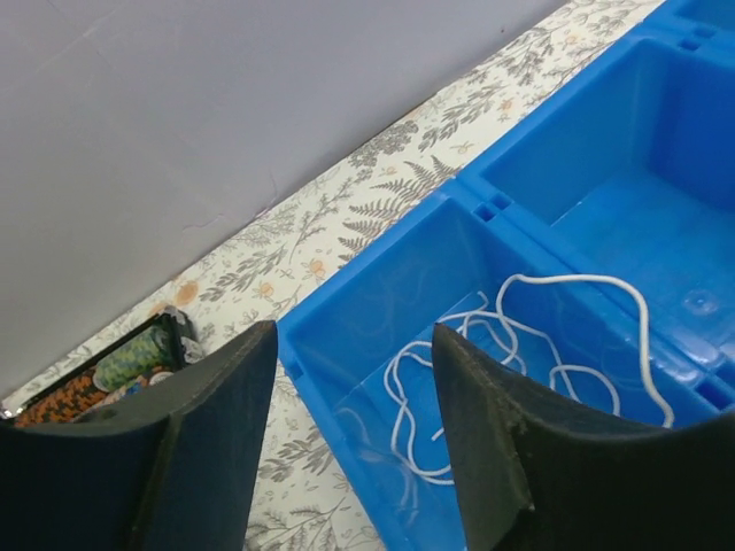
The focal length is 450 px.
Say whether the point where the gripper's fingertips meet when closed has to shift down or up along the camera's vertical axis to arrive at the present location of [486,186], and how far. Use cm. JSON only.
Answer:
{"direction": "up", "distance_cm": 7.3}

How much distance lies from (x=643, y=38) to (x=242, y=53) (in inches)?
11.62

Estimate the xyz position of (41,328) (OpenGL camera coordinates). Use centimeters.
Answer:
(-34.8, -5.4, -48.9)

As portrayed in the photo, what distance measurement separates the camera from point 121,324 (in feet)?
1.690

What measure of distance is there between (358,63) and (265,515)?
405 mm

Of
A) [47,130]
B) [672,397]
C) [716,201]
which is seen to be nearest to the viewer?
[672,397]

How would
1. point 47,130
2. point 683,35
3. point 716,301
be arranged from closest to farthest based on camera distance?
point 683,35, point 716,301, point 47,130

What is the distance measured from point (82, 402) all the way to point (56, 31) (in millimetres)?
315

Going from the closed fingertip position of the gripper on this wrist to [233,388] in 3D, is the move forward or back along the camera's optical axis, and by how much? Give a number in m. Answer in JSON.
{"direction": "back", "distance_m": 0.051}

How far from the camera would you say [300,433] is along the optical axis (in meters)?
0.362

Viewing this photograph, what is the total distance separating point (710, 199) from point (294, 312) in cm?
29.7

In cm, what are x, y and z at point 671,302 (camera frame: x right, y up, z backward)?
(20.8, -1.5, -29.6)

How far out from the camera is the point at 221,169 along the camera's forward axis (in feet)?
1.461

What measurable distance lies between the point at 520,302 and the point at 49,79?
0.377m

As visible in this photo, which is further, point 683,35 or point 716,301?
point 716,301

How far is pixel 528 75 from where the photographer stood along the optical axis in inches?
17.46

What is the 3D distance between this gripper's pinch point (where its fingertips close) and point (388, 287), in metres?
0.145

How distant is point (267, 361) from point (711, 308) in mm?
296

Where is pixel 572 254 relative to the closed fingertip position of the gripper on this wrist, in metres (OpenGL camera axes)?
(0.109, 0.031, -0.076)

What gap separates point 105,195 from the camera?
41.2 cm

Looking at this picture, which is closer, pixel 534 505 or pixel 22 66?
pixel 534 505

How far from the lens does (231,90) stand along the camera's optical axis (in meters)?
0.395

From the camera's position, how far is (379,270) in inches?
10.97

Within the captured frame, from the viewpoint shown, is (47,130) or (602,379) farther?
(47,130)

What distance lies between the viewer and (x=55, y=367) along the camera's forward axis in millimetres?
526

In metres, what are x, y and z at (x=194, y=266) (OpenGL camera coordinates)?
(-0.186, 0.015, -0.511)

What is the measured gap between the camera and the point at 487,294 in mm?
342
